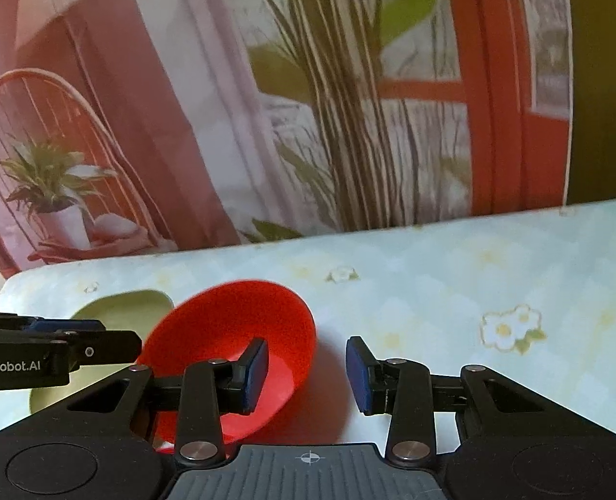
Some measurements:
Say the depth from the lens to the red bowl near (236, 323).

8.5in

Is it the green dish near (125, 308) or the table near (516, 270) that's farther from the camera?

The green dish

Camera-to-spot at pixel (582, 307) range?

7.7in

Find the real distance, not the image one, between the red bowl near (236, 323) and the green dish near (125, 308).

5.9in

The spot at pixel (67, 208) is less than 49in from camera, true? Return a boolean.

True

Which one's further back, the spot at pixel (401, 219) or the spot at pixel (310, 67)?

The spot at pixel (401, 219)

